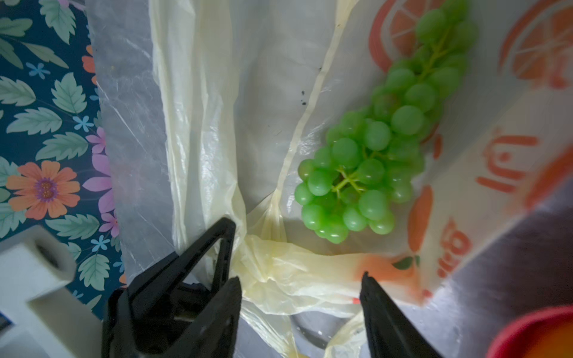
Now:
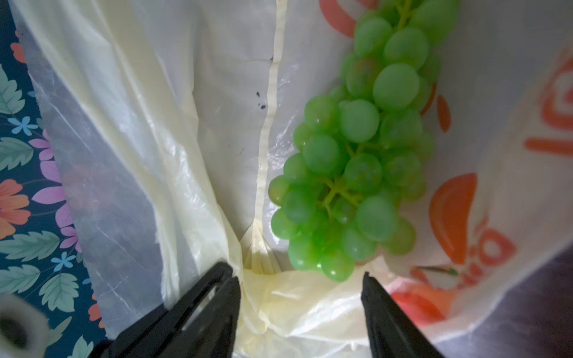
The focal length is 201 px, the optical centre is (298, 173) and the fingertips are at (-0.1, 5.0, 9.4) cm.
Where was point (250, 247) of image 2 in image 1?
[266, 210]
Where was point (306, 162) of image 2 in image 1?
[333, 155]
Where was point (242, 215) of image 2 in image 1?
[265, 184]
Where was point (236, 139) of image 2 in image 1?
[276, 123]
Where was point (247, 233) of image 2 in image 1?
[266, 199]
